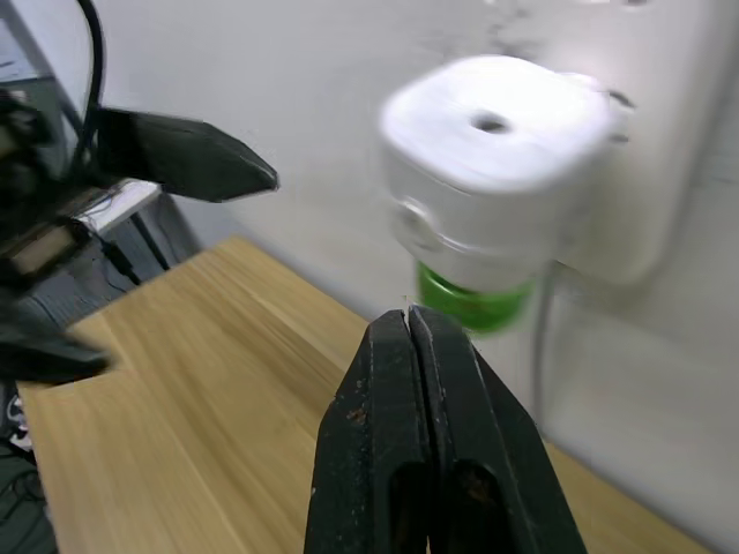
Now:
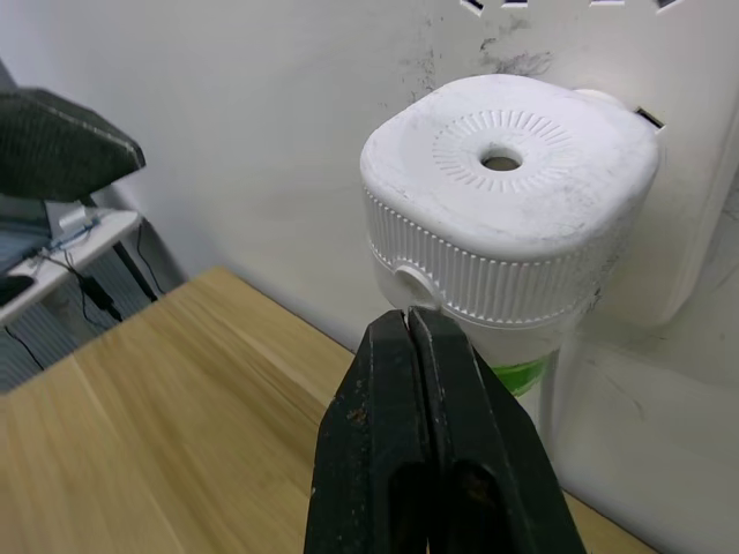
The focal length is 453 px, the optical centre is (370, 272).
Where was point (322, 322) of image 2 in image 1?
[334, 289]
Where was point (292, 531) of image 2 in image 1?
[303, 469]
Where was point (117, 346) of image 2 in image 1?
[142, 306]
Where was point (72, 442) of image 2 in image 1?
[102, 388]
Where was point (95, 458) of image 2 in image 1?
[124, 403]
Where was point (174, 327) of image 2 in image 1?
[195, 289]
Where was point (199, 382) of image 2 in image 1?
[218, 340]
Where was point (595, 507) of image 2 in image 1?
[576, 458]
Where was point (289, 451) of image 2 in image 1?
[301, 402]
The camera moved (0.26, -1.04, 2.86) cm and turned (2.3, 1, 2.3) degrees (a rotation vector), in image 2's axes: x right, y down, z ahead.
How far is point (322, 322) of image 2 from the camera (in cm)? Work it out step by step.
Match in image 1: (334, 289)
Lens distortion: small
Without the rotation = (334, 289) rotated by (-2.3, -1, -2.3) degrees = (327, 309)
Shift in y = 309 − 322 = -13 px
Pixels from centre = 309 − 272 = 37 px
Depth = (focal length × move down − pixels from centre × move ahead) ÷ shift = (453 × (-1.04) − 37 × 2.86) ÷ (-13) = (-471.12 − 105.82) ÷ (-13) = -576.94 ÷ (-13) = 44.4 cm
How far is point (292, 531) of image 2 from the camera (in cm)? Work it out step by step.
Match in image 1: (303, 469)
Lens distortion: small
Without the rotation = (303, 469) rotated by (-2.3, -1, -2.3) degrees = (302, 494)
Shift in y = 494 − 531 = -37 px
Pixels from centre = 494 − 272 = 222 px
Depth = (focal length × move down − pixels from centre × move ahead) ÷ shift = (453 × (-1.04) − 222 × 2.86) ÷ (-37) = (-471.12 − 634.92) ÷ (-37) = -1106.04 ÷ (-37) = 29.9 cm
